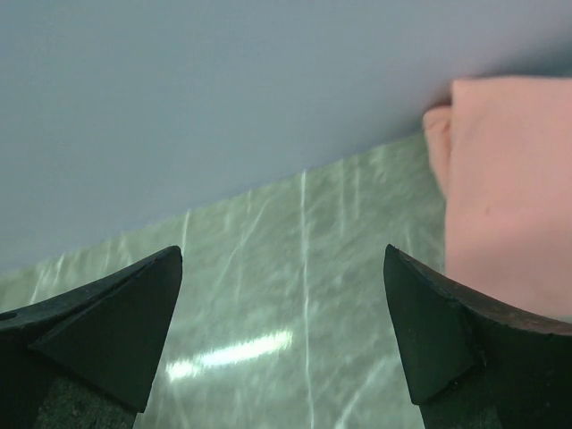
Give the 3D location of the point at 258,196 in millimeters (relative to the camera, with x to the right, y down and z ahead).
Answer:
(-41, -20, 420)

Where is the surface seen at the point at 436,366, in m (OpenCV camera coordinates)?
(0.039, 0.042, 0.094)

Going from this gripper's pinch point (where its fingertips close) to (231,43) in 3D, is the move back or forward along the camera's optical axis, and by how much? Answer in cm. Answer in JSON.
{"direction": "forward", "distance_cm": 8.0}

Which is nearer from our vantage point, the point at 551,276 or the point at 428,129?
the point at 551,276

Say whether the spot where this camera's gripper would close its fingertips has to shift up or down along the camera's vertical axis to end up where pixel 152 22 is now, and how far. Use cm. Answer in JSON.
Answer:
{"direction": "up", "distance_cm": 12.8}

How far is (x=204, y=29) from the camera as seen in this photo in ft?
0.703

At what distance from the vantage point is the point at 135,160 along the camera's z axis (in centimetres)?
32.0

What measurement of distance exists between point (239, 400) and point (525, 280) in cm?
29.6

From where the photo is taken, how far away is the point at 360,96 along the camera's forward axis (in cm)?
32.1

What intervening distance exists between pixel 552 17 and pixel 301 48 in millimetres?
218

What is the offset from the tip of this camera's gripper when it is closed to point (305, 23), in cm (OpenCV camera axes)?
(1.3, -14.3, 8.1)

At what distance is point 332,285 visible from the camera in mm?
375

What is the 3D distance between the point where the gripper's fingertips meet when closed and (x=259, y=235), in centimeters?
25.9

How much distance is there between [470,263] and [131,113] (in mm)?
312

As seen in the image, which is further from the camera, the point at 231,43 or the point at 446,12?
the point at 446,12

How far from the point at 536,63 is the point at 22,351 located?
44.0 cm

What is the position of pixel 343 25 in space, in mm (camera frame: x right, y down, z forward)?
(35, -129, 240)

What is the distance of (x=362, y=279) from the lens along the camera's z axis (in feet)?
1.216

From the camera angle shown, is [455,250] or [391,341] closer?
[455,250]

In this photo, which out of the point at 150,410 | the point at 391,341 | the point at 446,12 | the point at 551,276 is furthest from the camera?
the point at 150,410

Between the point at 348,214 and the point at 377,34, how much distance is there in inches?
7.49

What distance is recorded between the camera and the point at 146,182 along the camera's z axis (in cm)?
35.8

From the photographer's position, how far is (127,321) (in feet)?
0.336

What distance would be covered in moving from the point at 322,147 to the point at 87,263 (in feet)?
1.068

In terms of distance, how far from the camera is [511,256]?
0.305 m

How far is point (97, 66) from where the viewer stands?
21.8 centimetres

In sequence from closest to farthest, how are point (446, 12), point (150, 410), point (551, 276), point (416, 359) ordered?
1. point (416, 359)
2. point (446, 12)
3. point (551, 276)
4. point (150, 410)
